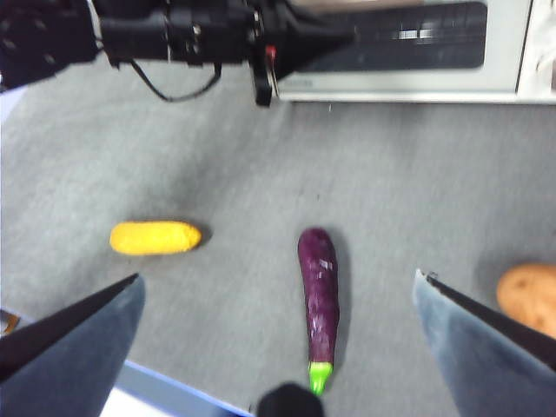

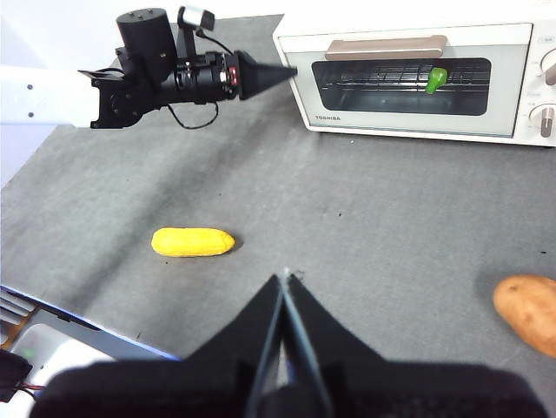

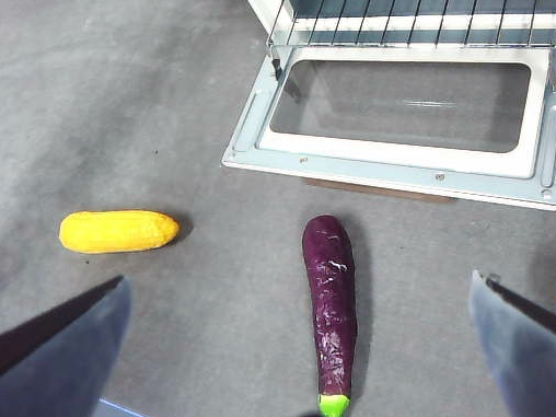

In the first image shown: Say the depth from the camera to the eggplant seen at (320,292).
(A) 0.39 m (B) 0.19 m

A

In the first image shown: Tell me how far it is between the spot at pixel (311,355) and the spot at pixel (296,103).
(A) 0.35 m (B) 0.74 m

A

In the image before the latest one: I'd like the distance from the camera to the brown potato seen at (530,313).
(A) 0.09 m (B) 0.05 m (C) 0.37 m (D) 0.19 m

C

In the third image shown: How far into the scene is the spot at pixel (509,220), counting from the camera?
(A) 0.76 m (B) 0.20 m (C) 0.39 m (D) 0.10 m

C

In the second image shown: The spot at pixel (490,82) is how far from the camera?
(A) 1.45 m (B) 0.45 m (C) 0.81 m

B

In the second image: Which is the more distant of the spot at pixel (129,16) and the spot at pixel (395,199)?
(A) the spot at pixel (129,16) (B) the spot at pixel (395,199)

B

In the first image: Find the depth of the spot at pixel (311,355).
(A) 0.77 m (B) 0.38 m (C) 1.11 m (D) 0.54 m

B

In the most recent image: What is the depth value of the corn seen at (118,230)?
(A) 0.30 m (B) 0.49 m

B

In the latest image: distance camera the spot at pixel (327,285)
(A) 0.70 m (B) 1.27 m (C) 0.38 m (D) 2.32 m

C

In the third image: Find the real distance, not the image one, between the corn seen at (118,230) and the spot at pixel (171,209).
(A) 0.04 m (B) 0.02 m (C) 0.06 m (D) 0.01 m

C

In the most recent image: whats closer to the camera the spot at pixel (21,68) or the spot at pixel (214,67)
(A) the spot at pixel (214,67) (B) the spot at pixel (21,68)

A

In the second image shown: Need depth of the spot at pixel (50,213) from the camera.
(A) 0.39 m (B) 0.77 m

B

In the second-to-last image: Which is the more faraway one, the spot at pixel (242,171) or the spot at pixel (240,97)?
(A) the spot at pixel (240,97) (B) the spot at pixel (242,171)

B

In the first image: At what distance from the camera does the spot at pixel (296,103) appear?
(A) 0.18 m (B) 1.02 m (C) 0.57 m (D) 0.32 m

C

